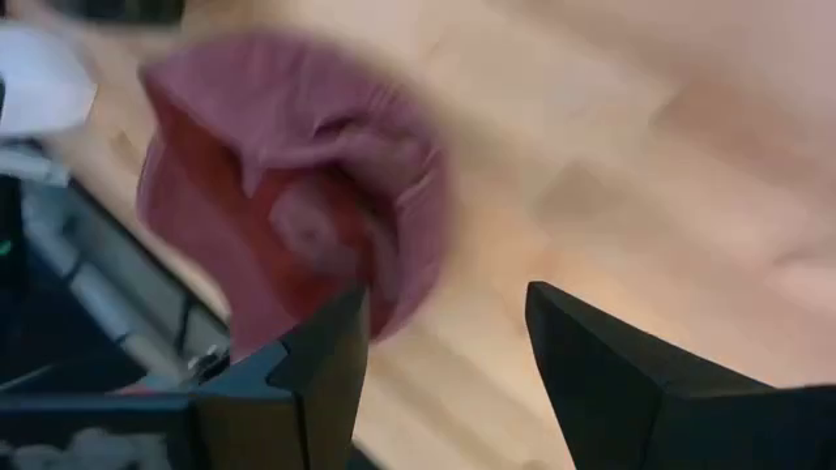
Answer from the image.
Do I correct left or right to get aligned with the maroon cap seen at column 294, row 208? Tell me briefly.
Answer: Going by the photo, left.
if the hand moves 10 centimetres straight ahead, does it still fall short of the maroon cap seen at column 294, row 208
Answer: Yes
